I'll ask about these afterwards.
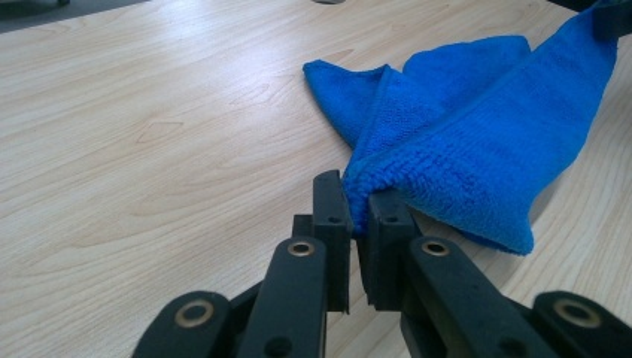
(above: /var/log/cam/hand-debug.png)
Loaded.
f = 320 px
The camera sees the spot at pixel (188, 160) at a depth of 0.202 metres.
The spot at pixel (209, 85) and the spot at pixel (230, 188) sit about 0.103 metres from each other.
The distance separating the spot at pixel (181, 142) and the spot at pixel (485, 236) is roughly 0.185 metres.
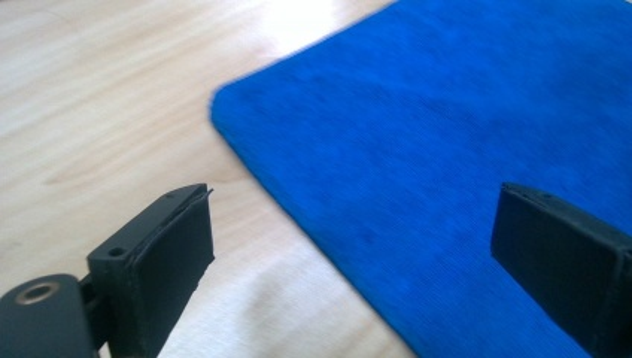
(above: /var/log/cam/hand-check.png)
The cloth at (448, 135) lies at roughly 0.184 metres from the camera.
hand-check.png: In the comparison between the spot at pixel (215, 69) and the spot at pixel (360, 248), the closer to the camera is the spot at pixel (360, 248).
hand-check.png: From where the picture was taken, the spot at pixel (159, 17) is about 0.236 metres away.
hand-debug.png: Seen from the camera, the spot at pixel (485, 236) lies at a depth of 0.148 metres.
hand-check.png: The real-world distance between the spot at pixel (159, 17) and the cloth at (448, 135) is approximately 0.218 metres.
